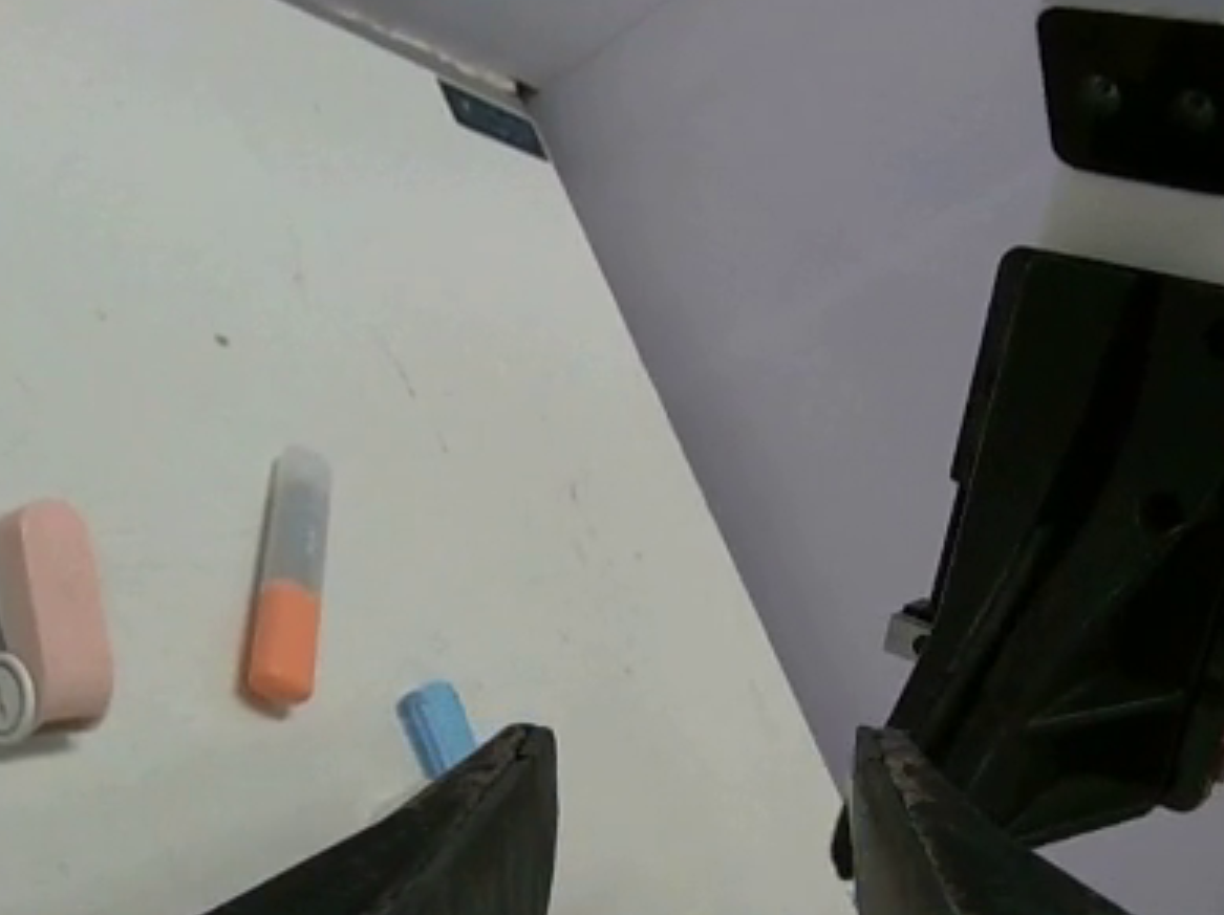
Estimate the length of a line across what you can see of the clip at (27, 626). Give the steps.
Actual size ≈ 6.0 cm
Opposite edges: (0, 520), (53, 724)
Size in pixels = √((53 - 0)² + (724 - 520)²) = 211 px
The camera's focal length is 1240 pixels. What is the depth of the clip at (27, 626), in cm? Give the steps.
Distance from the camera = focal length × actual size / size in pixels = 1240 × 6.0 / 211 = 35.3 cm
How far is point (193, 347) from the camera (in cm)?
49.0
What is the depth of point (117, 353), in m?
0.454
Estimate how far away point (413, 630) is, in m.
0.534
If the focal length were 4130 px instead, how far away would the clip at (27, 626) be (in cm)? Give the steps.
Distance from the camera = focal length × actual size / size in pixels = 4130 × 6.0 / 211 = 117.4 cm
